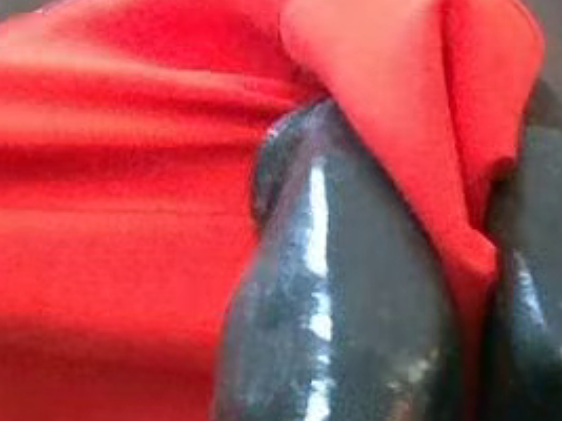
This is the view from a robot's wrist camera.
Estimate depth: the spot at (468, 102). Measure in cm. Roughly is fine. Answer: Maybe 7cm.
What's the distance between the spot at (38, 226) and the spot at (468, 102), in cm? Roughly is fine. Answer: About 6cm, straight-line.
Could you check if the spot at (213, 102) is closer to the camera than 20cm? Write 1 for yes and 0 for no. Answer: 1
